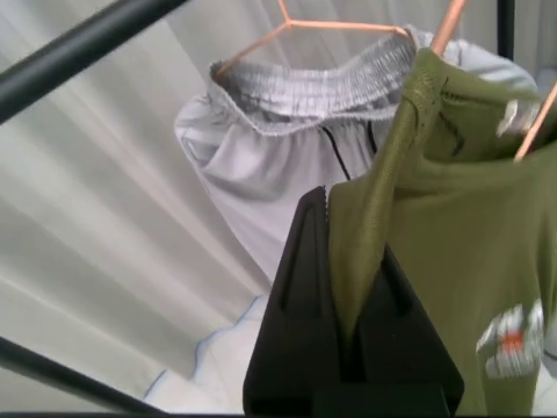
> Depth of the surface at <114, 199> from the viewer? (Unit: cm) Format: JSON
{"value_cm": 98.8}
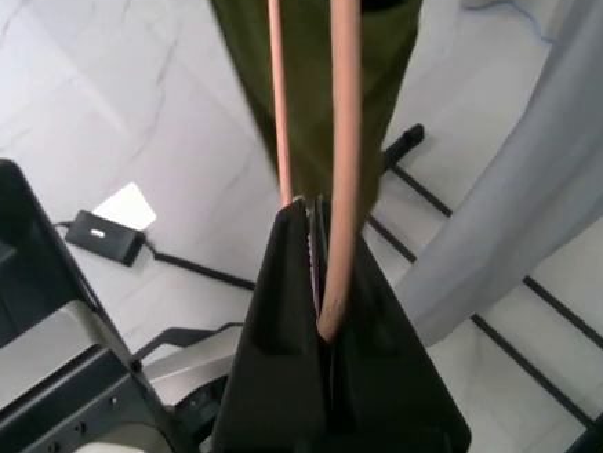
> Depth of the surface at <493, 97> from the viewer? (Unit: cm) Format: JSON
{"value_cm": 122.5}
